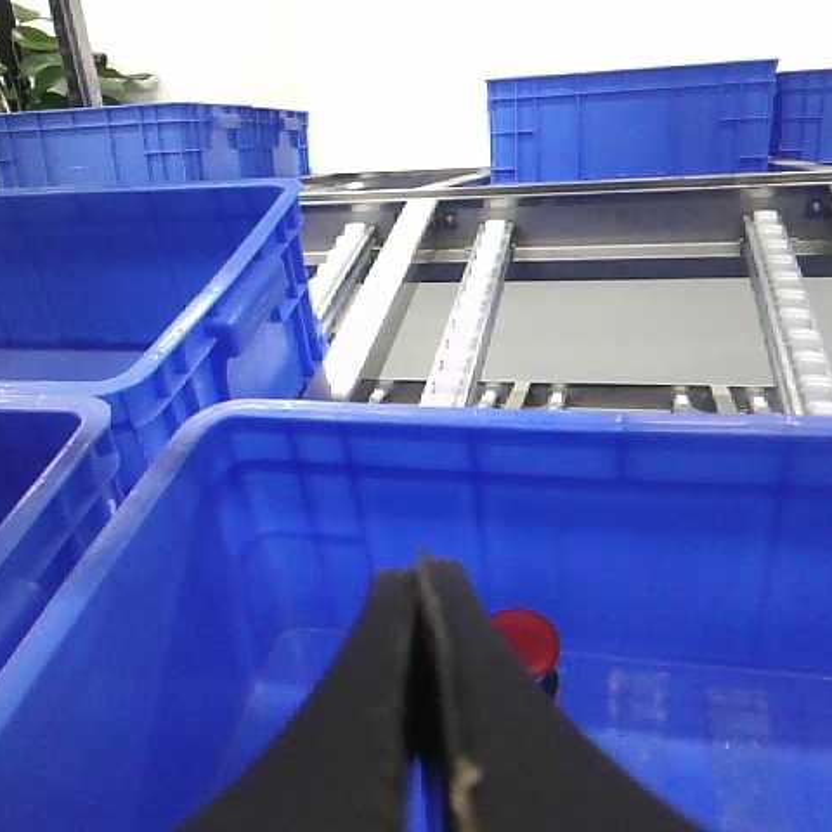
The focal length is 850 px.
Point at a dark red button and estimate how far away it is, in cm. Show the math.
Pixel: (529, 631)
Opposite edges: (514, 609), (554, 667)
Size in the image = √((554 − 514)² + (667 − 609)²) = 70 px
True size ≈ 3.3 cm
Depth = focal length × true size ÷ size in the image = 850 × 3.3 ÷ 70 = 40.1 cm
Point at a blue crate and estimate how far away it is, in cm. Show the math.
Pixel: (668, 120)
Opposite edges: (492, 130), (770, 115)
Size in the image = √((770 − 492)² + (130 − 115)²) = 278 px
True size ≈ 42.2 cm
Depth = focal length × true size ÷ size in the image = 850 × 42.2 ÷ 278 = 129.0 cm
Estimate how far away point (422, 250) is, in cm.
100.8
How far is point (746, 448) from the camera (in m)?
0.38
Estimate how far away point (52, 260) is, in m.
0.81
